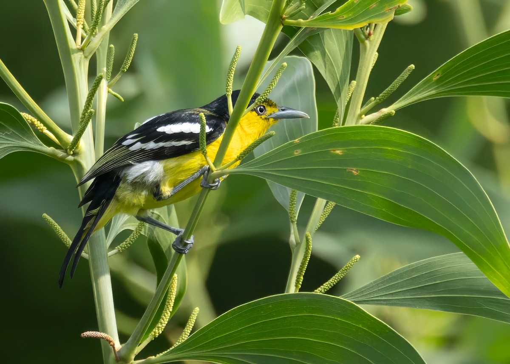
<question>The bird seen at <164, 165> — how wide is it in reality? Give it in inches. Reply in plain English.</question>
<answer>I'd put it at 2.2 inches.</answer>
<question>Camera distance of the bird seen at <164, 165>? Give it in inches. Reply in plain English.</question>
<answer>I'd estimate 15.2 inches.</answer>
